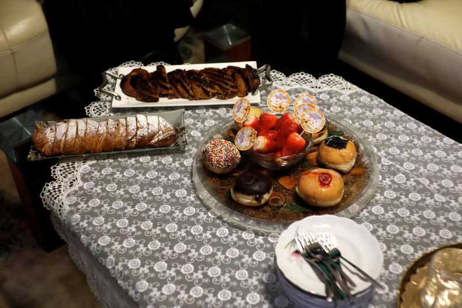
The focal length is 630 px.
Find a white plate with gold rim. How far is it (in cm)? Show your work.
Location: (345, 242)
Edge pixels: (276, 254), (380, 249)
Size in pixels = √((380 − 276)² + (254 − 249)²) = 104 px
Real size ≈ 18.0 cm
Depth = focal length × real size ÷ size in pixels = 630 × 18.0 ÷ 104 = 109.0 cm
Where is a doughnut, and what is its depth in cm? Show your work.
Location: (321, 187)
Edge pixels: (297, 185), (343, 189)
Size in pixels = √((343 − 297)² + (189 − 185)²) = 46 px
Real size ≈ 8.9 cm
Depth = focal length × real size ÷ size in pixels = 630 × 8.9 ÷ 46 = 121.9 cm
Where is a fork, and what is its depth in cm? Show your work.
Location: (328, 263)
Edge pixels: (304, 232), (354, 301)
Size in pixels = √((354 − 304)² + (301 − 232)²) = 85 px
Real size ≈ 14.5 cm
Depth = focal length × real size ÷ size in pixels = 630 × 14.5 ÷ 85 = 107.5 cm
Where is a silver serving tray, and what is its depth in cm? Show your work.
Location: (178, 103)
Edge pixels: (100, 91), (271, 80)
Size in pixels = √((271 − 100)² + (91 − 80)²) = 171 px
Real size ≈ 42.6 cm
Depth = focal length × real size ÷ size in pixels = 630 × 42.6 ÷ 171 = 156.9 cm
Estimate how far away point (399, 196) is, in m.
1.268
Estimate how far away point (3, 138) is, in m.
1.512
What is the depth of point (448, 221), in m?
1.219
